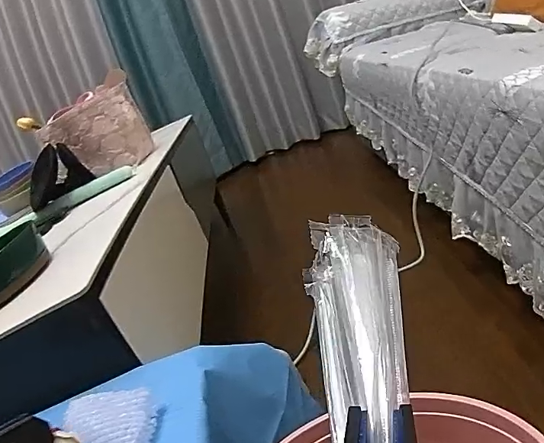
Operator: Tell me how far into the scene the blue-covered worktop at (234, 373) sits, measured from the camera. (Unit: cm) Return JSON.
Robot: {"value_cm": 45.2}
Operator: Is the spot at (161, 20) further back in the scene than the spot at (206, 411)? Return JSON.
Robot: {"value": true}
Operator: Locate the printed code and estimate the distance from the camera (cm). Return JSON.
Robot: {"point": null, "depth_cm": null}
